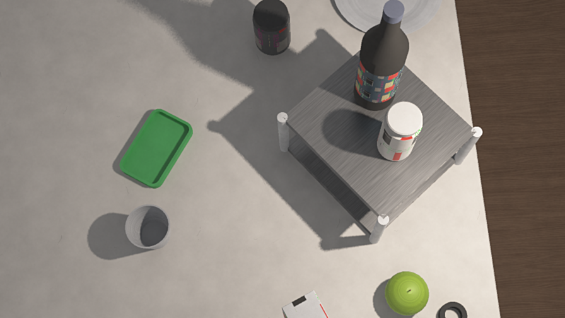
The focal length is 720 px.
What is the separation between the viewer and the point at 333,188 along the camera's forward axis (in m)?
1.42

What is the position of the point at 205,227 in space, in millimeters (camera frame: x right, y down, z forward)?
(-153, 135, 1423)

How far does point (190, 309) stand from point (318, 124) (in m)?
0.43

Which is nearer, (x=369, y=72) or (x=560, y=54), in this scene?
(x=369, y=72)

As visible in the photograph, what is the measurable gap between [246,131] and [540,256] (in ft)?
3.75

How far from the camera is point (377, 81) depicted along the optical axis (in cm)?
118.4

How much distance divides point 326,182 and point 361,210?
8.9cm

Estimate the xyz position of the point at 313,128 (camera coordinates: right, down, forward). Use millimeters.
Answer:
(56, -55, 1299)

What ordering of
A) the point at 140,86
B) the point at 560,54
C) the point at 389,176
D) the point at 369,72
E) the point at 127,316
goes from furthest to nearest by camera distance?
the point at 560,54
the point at 140,86
the point at 127,316
the point at 389,176
the point at 369,72

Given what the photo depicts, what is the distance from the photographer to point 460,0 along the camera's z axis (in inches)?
95.87

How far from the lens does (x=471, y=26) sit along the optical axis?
2.40 m

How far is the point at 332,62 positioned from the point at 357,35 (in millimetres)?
84

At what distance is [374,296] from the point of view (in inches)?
54.07

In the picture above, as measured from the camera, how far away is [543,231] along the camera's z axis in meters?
2.19

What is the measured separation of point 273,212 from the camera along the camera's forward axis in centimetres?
142.9

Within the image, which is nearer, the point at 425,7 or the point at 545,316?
the point at 425,7

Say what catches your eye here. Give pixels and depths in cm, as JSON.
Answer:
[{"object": "bottle", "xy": [381, 60], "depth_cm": 112.0}, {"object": "jar", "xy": [399, 130], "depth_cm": 114.8}, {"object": "tray", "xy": [156, 148], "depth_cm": 147.4}, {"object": "cup", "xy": [148, 227], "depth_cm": 142.2}]

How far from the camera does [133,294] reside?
4.549 feet
